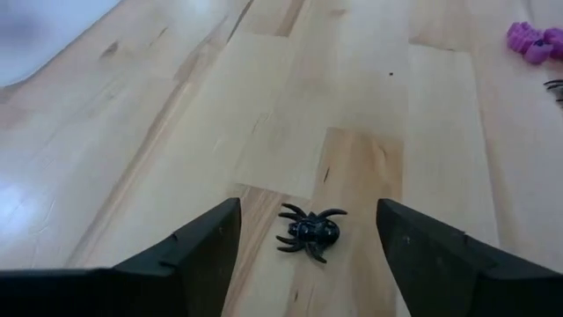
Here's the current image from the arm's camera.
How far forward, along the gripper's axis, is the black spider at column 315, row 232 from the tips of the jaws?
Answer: 0.5 inches
